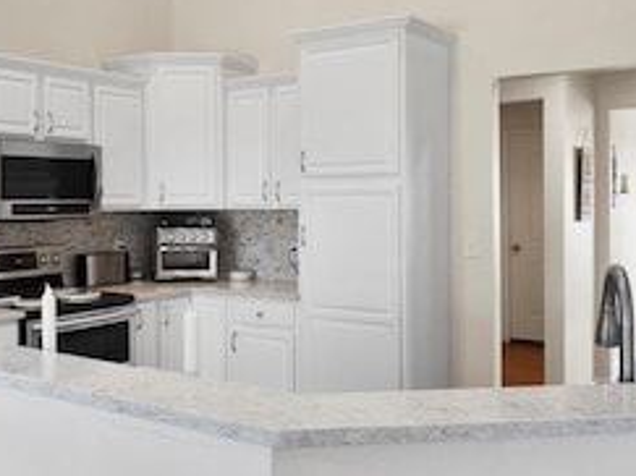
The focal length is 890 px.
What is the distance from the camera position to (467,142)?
478cm

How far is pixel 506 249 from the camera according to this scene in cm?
850

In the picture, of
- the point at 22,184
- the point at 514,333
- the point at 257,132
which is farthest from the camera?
the point at 514,333

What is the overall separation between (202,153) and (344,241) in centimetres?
115

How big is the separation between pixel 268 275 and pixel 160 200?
2.74 ft

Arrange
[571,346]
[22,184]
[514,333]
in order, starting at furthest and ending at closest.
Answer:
[514,333] > [571,346] > [22,184]

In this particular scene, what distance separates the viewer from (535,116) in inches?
323

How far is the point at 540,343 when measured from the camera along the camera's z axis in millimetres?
8302

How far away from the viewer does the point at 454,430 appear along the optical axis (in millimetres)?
1479

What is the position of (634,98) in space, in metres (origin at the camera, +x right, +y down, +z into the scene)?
(2.27, -1.04, 6.97)

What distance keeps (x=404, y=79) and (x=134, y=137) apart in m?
1.68

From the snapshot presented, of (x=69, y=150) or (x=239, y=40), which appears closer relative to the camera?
(x=69, y=150)

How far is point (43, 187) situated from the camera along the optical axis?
4.46m

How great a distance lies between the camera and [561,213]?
6613mm

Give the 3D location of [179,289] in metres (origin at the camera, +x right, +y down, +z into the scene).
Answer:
(-0.80, 0.29, 5.07)

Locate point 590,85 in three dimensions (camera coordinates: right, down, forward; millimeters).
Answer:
(2039, -1182, 7222)

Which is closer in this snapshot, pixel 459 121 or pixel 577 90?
pixel 459 121

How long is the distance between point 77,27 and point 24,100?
2.98ft

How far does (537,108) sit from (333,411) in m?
6.97

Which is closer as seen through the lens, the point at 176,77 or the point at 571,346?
the point at 176,77

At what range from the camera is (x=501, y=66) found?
4.68 metres

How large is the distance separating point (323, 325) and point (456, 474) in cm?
310

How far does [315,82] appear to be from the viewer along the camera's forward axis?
4606 millimetres
